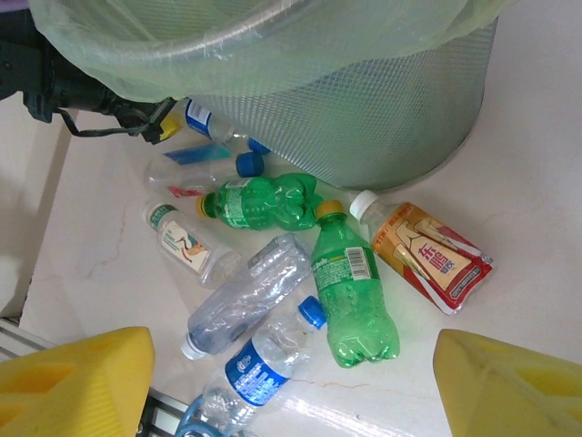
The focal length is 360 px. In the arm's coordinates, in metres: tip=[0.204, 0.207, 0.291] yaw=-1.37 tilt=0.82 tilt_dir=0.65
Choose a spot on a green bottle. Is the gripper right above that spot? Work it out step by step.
Green bottle: pixel (350, 291)
Spot straight below the gripper: (418, 321)
Gap right in the image ≈ -0.048 m
Gap up in the image ≈ 0.026 m
Image right, in the arm's axes = (cos(yaw), sin(yaw)) = (cos(-1.37), sin(-1.37)) = (0.199, -0.980)
Image up, in the arm's axes = (-sin(yaw), cos(yaw)) = (0.980, 0.199)
Move = gap right · image right + gap up · image up = -0.048 · (0.199, -0.980) + 0.026 · (0.980, 0.199) = (0.016, 0.052) m
Target = tip + move = (0.204, 0.207) + (0.016, 0.052) = (0.220, 0.259) m
Length of the move = √(0.016² + 0.052²) = 0.054 m
Lined up (within 0.02 m)? 0.054 ≥ 0.02, so no
